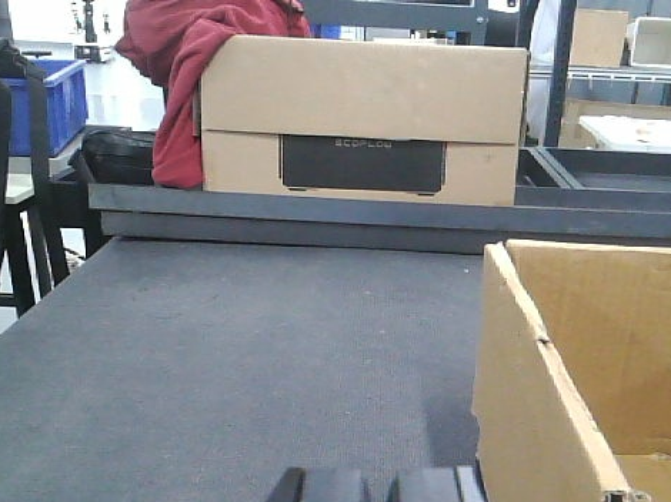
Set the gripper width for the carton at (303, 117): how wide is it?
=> around 20.6 cm
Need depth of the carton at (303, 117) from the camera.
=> around 97.4 cm
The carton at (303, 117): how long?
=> around 44.5 cm
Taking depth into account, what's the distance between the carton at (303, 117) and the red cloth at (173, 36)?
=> around 20.9 cm
